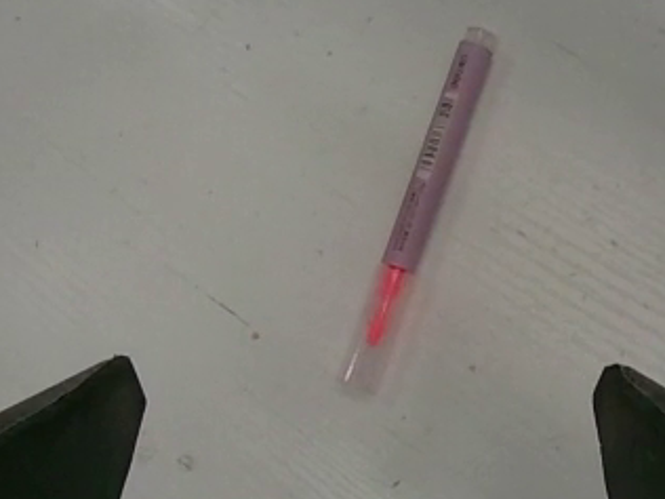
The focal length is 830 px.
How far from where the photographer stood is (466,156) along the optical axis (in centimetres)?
26.6

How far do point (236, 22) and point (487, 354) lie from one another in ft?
0.474

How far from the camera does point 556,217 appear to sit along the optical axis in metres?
0.255

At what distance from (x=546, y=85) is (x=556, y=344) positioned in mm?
83

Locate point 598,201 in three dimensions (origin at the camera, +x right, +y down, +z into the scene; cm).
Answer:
(8.3, -1.5, 25.2)

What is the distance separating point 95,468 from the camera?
0.133m

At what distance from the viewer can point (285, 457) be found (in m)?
0.267

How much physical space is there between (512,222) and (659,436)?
15.2cm

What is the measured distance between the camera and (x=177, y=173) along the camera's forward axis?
29.3 cm

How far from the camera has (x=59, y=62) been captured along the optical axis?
312 mm

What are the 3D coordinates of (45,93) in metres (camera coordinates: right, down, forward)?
(-0.104, -0.056, 0.312)

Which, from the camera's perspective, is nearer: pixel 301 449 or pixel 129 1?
pixel 301 449

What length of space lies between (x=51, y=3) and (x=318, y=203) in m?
0.131

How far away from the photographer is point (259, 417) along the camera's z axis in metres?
0.271

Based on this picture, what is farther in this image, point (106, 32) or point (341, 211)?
point (106, 32)

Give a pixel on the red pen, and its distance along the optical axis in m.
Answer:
(424,205), 0.259 m

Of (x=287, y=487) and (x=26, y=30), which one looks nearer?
(x=287, y=487)

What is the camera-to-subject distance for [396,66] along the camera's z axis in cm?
27.7
